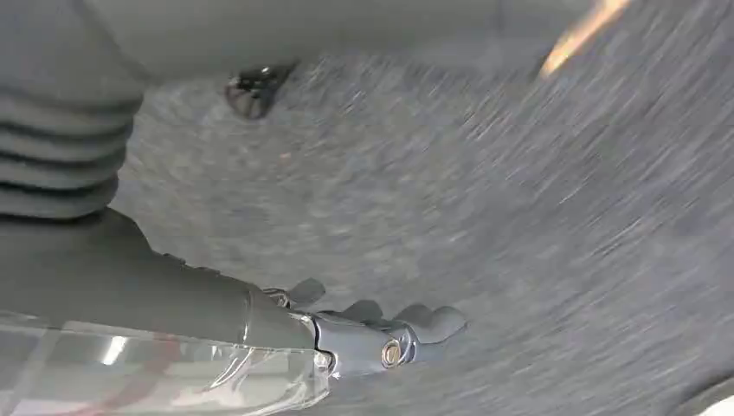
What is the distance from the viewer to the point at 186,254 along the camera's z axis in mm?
870

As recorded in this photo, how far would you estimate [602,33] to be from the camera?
0.607 metres
